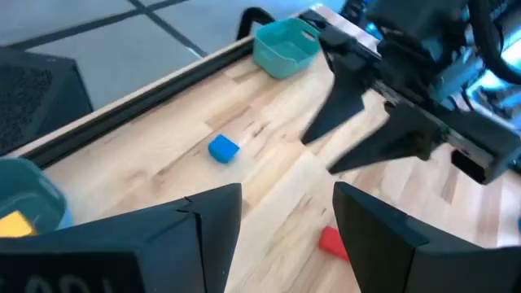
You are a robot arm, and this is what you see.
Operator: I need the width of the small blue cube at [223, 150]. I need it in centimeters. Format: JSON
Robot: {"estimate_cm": 4.0}
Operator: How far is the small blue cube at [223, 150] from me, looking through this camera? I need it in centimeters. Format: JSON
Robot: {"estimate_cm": 39.2}
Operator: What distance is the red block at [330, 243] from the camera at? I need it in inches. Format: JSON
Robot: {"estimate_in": 14.1}
